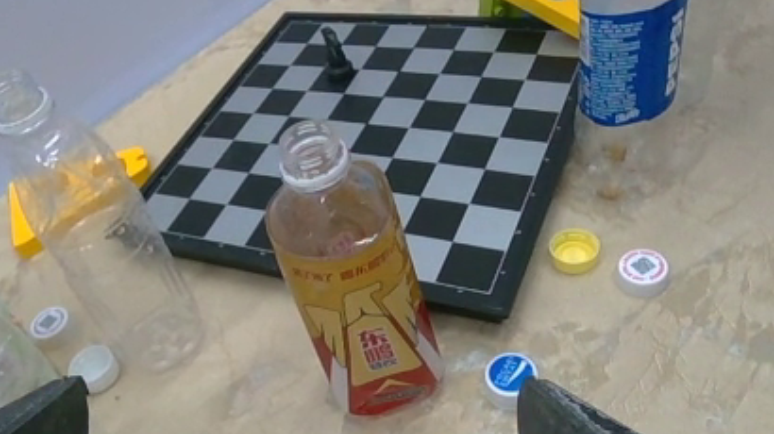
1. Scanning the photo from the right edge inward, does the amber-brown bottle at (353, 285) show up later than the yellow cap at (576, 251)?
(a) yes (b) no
(a)
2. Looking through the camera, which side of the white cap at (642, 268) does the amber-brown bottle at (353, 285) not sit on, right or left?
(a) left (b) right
(b)
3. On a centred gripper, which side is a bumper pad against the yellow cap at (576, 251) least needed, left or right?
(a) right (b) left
(b)
